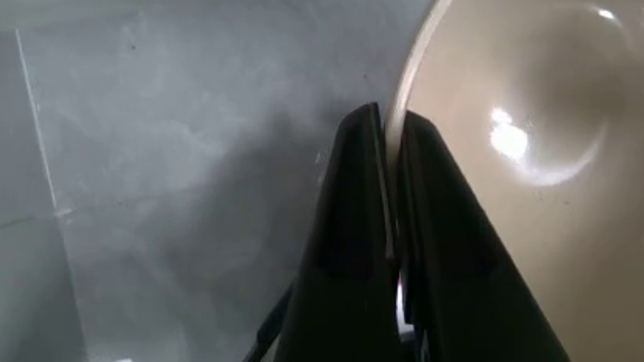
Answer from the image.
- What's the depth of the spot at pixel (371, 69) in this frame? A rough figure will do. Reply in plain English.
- The spot at pixel (371, 69) lies at roughly 68 centimeters from the camera.
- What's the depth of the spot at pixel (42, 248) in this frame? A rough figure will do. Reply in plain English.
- The spot at pixel (42, 248) lies at roughly 65 centimeters from the camera.
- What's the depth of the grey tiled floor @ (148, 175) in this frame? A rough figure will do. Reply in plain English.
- The grey tiled floor @ (148, 175) lies at roughly 69 centimeters from the camera.
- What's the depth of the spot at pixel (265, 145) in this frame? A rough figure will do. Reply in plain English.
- The spot at pixel (265, 145) lies at roughly 69 centimeters from the camera.
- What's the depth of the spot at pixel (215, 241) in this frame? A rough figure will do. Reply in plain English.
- The spot at pixel (215, 241) lies at roughly 70 centimeters from the camera.
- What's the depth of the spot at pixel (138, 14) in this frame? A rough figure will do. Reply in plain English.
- The spot at pixel (138, 14) lies at roughly 67 centimeters from the camera.
